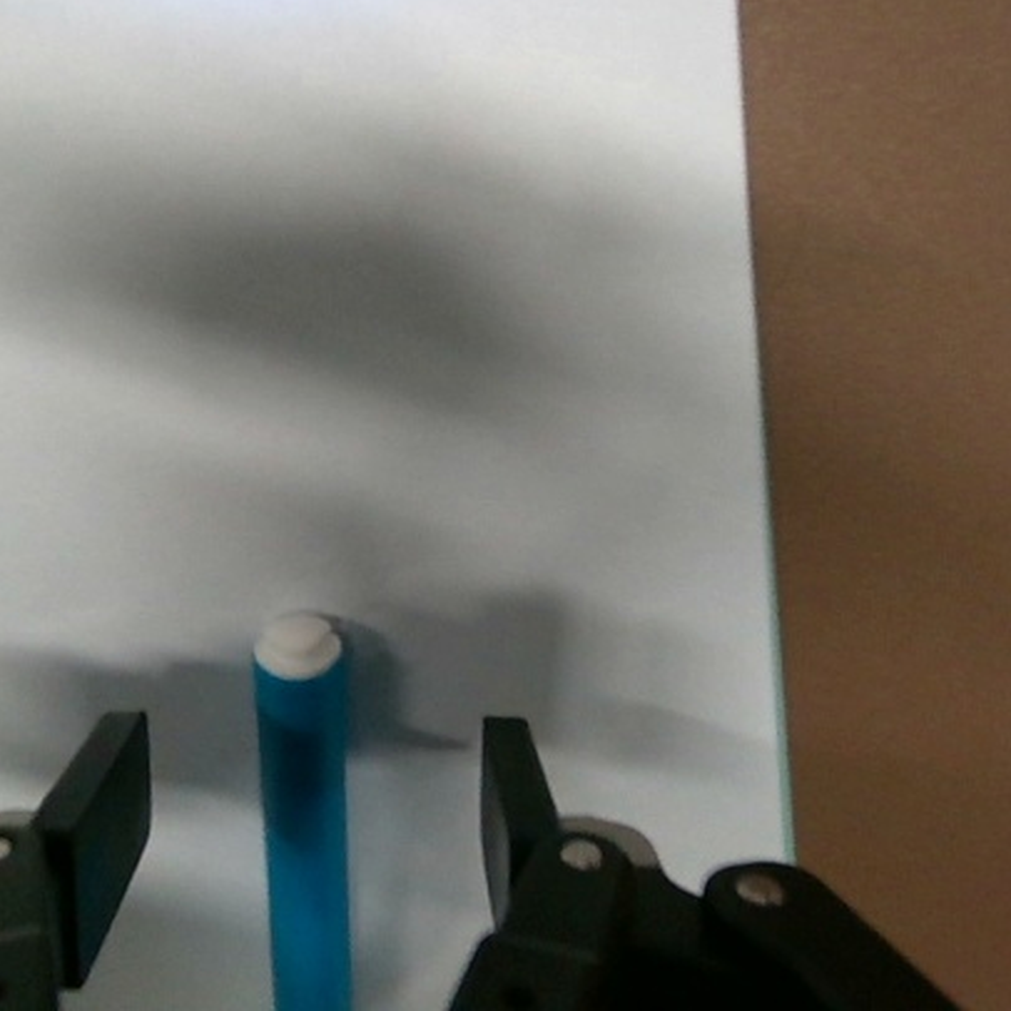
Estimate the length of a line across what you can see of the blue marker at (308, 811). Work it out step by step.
Actual span ~ 1.4 cm
Opposite edges: (266, 812), (346, 811)
Span in the image = sqrt((346 - 266)**2 + (812 - 811)**2) = 80 px
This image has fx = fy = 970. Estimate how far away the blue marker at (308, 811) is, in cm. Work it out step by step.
Distance = focal length * actual span / span in the image = 970 * 1.4 / 80 = 17.0 cm
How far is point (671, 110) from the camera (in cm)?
14.9
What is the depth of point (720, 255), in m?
0.155
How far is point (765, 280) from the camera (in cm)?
15.8
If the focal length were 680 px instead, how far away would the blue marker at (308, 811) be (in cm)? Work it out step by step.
Distance = focal length * actual span / span in the image = 680 * 1.4 / 80 = 11.9 cm
